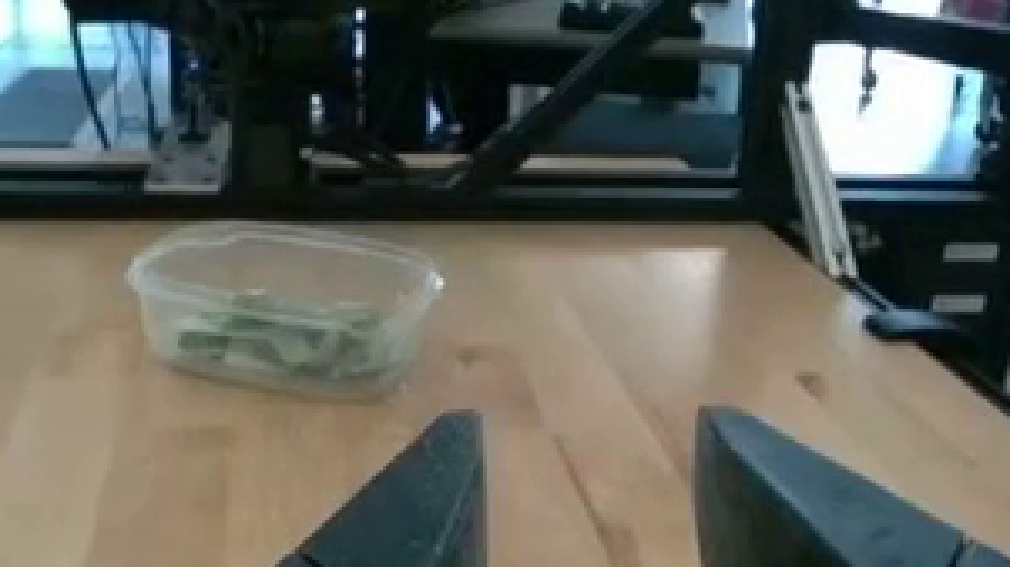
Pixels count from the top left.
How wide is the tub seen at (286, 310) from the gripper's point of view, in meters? ~0.139 meters
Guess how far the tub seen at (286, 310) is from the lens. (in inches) ~20.1 inches
